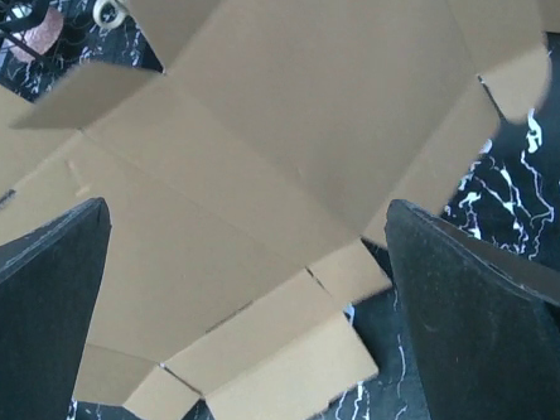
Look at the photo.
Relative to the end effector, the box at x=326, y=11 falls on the right.
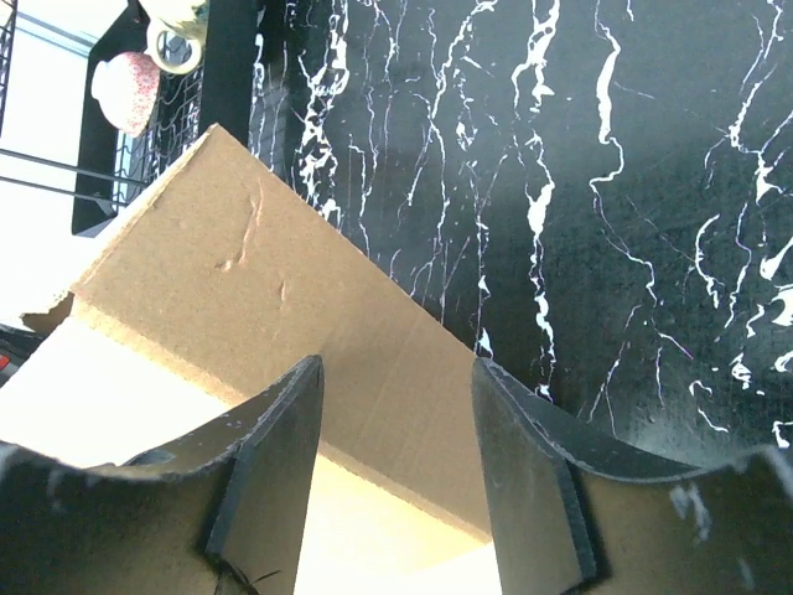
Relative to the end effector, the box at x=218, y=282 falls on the left.
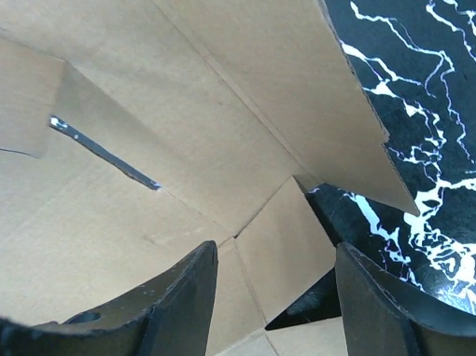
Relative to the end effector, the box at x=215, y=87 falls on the left.
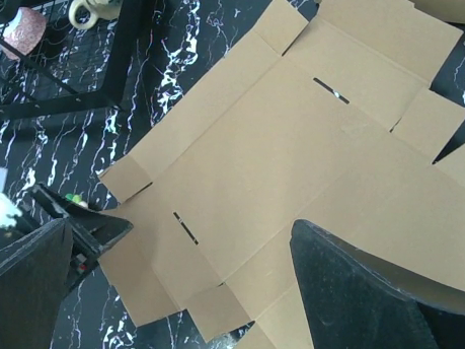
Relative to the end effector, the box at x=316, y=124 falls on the right.
